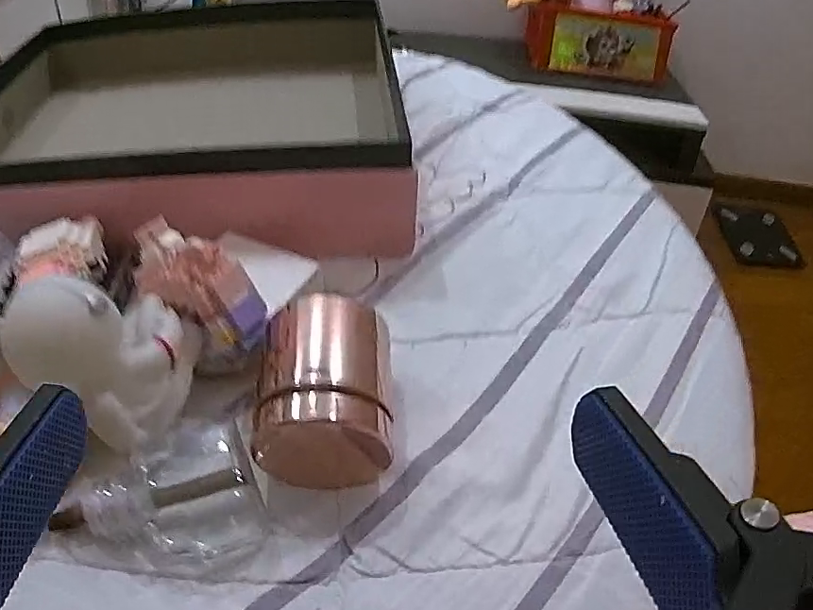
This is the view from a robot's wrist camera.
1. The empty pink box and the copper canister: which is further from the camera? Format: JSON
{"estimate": "empty pink box"}
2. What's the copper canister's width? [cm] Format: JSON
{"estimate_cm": 4.3}
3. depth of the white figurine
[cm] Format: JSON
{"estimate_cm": 17.4}
